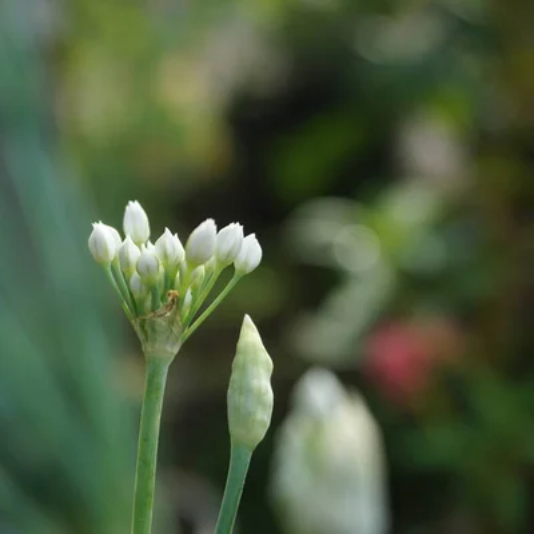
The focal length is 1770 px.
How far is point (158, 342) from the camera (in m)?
0.27
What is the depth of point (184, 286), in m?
0.29
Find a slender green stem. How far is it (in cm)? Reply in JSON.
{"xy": [212, 306], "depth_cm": 27.9}
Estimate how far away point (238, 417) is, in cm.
27.3
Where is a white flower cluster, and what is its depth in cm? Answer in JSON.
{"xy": [171, 266], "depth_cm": 28.7}
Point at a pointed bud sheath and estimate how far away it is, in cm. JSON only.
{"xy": [250, 389], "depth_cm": 27.7}
